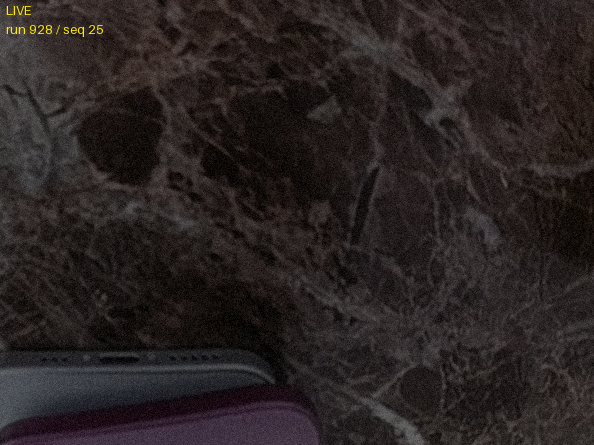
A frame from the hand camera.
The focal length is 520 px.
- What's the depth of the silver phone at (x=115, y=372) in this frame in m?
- approximately 0.097 m
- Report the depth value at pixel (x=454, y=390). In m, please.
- approximately 0.135 m
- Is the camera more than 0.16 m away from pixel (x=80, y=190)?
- no
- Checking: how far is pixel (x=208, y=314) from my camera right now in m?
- approximately 0.106 m
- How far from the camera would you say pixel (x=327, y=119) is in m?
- approximately 0.096 m
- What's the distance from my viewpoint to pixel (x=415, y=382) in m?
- approximately 0.129 m
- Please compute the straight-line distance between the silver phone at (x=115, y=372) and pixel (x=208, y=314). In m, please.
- approximately 0.023 m
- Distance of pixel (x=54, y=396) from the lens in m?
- approximately 0.094 m
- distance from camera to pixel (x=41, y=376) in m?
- approximately 0.093 m
